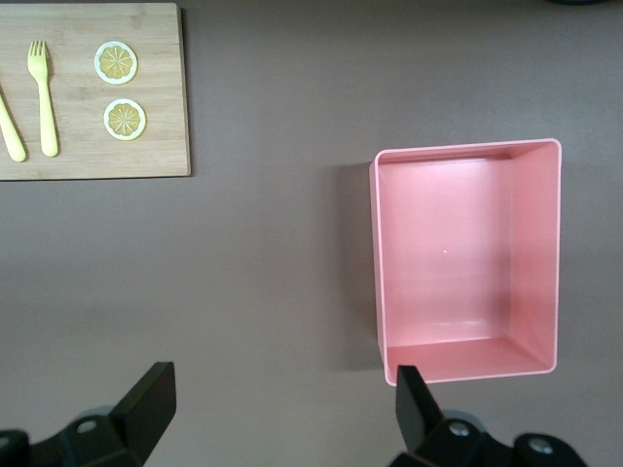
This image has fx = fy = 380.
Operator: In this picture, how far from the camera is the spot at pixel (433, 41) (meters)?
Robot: 0.550 meters
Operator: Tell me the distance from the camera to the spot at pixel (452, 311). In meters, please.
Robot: 0.609 meters
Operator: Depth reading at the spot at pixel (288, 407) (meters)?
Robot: 0.629 meters
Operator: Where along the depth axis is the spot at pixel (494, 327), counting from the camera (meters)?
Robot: 0.614 meters
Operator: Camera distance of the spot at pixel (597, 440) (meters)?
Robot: 0.649 meters
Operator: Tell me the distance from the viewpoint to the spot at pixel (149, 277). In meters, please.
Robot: 0.592 meters
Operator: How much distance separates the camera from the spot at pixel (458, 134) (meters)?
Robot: 0.571 meters
